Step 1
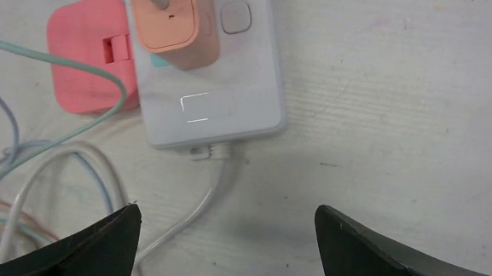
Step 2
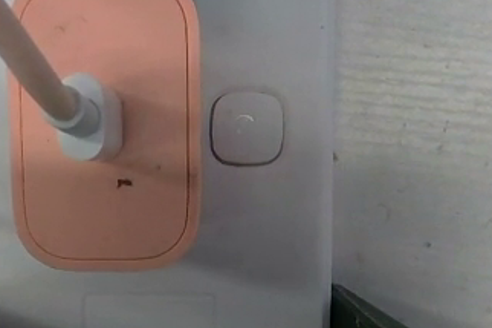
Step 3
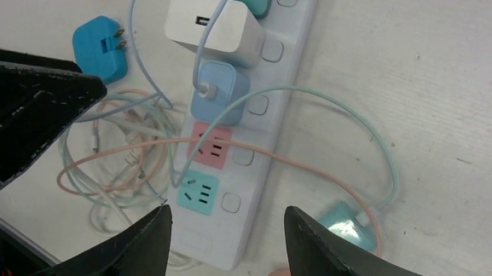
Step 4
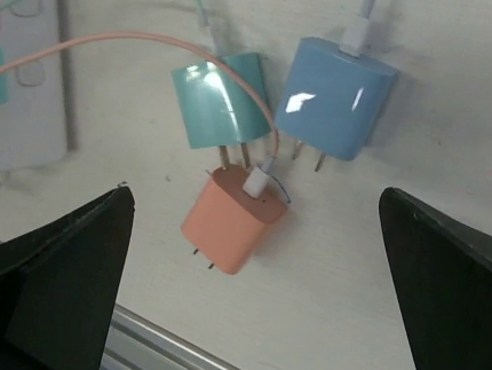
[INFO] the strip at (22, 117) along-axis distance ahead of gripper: 4.1 in
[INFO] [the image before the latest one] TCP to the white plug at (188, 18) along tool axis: 5.4 in
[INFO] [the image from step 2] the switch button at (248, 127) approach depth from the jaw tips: 0.5 in
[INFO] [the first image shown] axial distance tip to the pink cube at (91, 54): 3.9 in
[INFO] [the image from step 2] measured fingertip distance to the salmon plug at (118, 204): 1.8 in
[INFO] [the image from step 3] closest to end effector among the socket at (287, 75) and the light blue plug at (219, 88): the light blue plug
